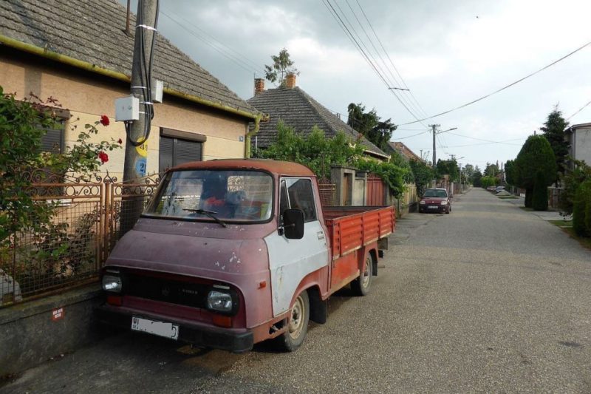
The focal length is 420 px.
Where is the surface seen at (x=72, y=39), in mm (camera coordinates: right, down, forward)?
(-3639, -2571, 6902)

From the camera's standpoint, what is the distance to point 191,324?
139 inches

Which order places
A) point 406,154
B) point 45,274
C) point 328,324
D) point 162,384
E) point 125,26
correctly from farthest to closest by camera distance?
point 406,154
point 125,26
point 328,324
point 45,274
point 162,384

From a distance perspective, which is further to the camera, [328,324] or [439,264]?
[439,264]

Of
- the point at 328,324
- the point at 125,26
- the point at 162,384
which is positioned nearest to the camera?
the point at 162,384

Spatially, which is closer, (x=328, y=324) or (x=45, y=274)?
(x=45, y=274)

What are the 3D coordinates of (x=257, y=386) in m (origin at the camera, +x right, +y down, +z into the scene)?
(-0.32, 1.61, 3.59)

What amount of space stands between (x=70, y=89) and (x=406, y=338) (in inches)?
237

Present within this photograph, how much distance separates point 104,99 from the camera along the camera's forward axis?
23.3 feet

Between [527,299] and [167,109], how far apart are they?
7.14 m

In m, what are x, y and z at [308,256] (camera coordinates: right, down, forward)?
(0.13, 0.62, 4.34)

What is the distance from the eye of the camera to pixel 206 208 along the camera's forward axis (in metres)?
4.17

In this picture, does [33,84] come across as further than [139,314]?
Yes

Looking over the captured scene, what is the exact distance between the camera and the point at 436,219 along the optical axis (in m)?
21.0

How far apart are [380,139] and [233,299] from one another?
3457 cm

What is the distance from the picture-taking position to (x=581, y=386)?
368 cm

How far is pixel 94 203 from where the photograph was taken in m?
4.80

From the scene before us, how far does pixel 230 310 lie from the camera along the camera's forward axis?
3398 millimetres

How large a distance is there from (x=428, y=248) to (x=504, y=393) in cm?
807

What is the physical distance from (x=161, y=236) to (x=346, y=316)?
2.79 meters

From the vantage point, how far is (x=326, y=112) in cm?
2578

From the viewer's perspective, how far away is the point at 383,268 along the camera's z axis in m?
8.90

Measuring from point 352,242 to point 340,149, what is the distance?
375 inches
